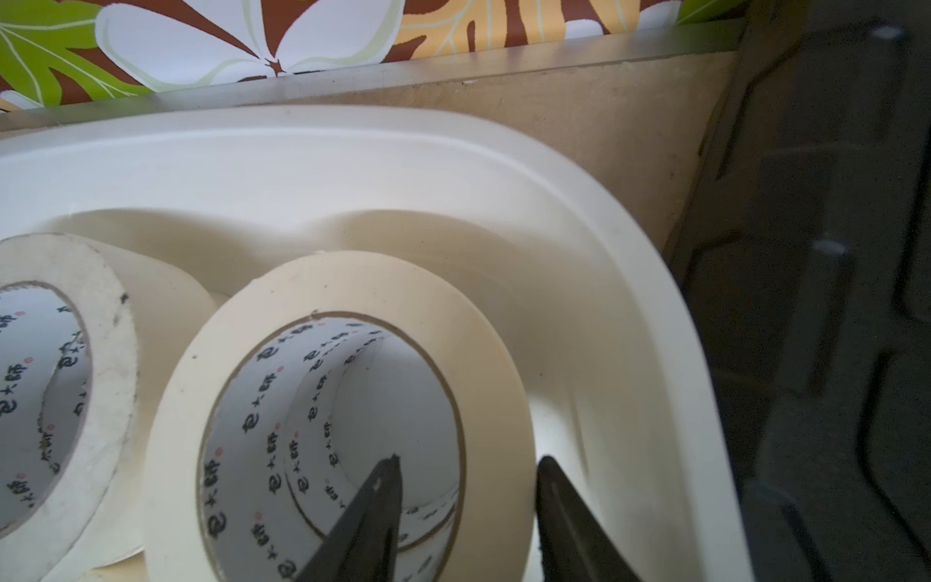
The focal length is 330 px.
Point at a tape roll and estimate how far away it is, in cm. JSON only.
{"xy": [347, 364], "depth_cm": 16.6}
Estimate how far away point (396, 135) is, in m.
0.09
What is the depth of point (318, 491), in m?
0.14
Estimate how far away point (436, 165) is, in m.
0.10
